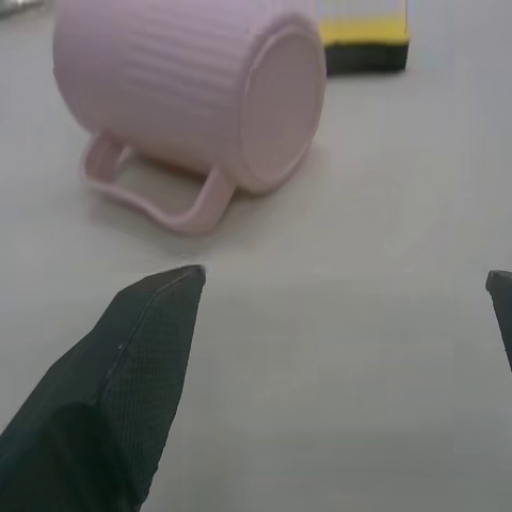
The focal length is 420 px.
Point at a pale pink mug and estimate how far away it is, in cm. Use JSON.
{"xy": [207, 85], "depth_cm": 14.8}
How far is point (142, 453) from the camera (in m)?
0.067
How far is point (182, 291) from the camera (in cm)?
8.7
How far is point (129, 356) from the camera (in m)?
0.063
